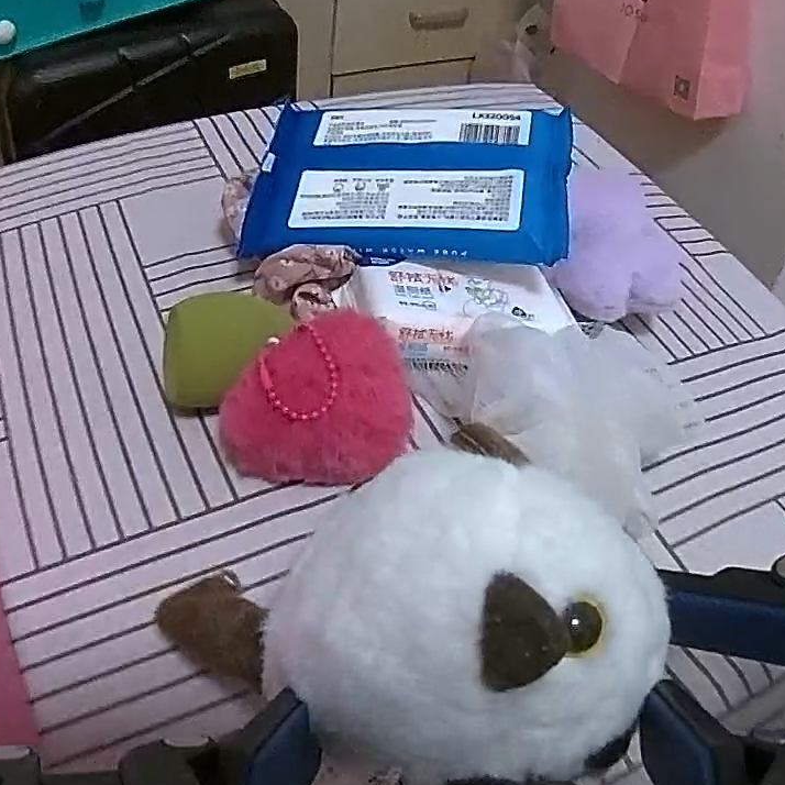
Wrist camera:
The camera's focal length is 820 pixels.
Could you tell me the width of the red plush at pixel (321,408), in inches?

2.5in.

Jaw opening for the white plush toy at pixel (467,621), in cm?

6.4cm.

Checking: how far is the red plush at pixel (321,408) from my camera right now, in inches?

9.9in.

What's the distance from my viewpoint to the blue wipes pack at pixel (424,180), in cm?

30.6cm.

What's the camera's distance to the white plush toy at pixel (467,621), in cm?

13.0cm.

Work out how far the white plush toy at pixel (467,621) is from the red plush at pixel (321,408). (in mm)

138mm.

